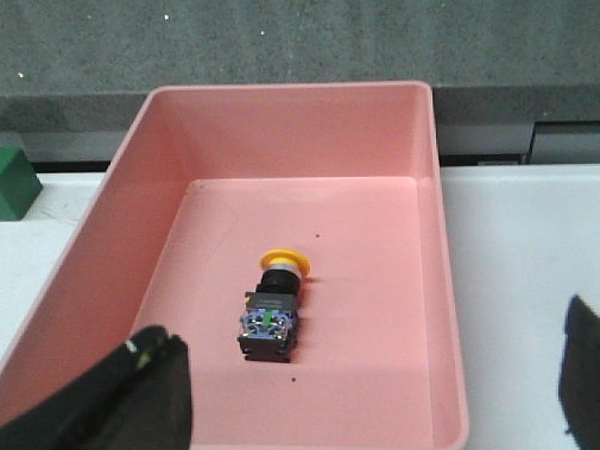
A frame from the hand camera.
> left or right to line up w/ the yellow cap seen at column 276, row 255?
Left
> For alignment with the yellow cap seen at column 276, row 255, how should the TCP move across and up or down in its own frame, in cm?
Left 6.8 cm and down 12.2 cm
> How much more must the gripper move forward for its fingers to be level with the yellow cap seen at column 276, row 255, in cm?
~30.3 cm
